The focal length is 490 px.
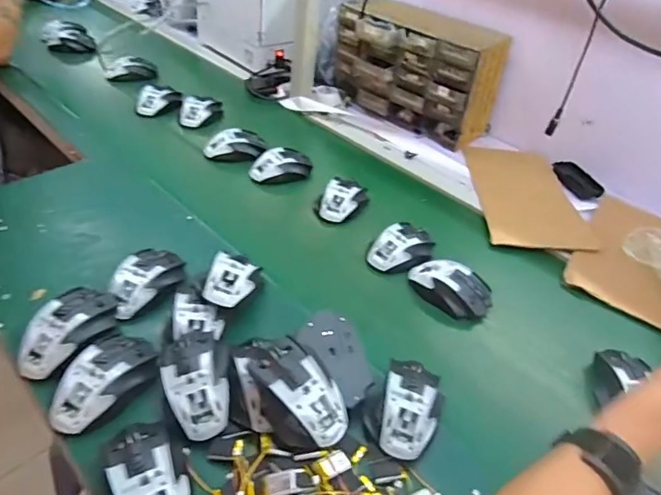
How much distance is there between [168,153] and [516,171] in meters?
0.694

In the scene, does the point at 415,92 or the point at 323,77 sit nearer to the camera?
the point at 415,92

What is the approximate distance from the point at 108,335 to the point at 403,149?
685 mm

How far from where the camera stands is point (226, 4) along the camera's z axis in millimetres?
1280

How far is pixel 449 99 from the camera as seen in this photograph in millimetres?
988

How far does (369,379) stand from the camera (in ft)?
1.781

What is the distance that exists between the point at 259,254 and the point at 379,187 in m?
0.265

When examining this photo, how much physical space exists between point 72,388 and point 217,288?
0.588ft

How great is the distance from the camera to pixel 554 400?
0.625 metres

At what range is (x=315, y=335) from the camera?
562mm

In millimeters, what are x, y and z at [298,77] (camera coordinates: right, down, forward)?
(-73, -393, 1122)

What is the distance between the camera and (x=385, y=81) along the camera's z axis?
1.087m

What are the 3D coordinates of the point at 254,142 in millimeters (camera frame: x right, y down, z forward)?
(-144, -202, 933)

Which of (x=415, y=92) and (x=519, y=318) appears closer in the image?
(x=519, y=318)

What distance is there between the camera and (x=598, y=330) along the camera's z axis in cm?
68.4

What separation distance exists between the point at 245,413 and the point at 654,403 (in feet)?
1.209

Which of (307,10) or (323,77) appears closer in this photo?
(307,10)

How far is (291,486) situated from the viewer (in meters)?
0.447

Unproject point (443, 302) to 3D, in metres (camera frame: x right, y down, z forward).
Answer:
(0.155, 0.074, 0.683)

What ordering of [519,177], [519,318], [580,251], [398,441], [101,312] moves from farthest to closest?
[519,177], [580,251], [519,318], [101,312], [398,441]

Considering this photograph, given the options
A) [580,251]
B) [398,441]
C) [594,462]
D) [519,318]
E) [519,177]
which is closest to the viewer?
[594,462]

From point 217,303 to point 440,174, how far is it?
0.574m

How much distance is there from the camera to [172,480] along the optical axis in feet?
1.459
